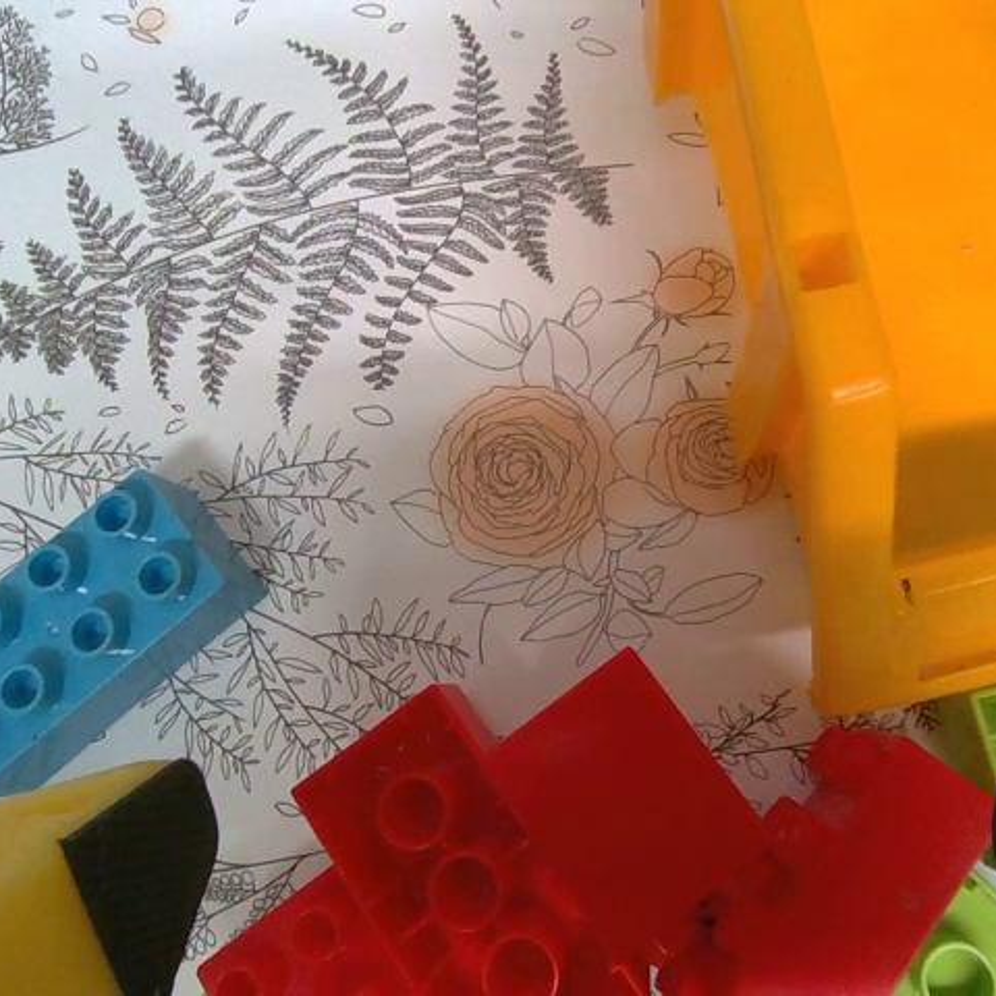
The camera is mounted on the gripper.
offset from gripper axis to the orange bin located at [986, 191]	right: 9 centimetres, up: 6 centimetres
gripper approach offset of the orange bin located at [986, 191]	12 centimetres
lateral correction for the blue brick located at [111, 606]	left
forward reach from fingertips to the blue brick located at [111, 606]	6 centimetres
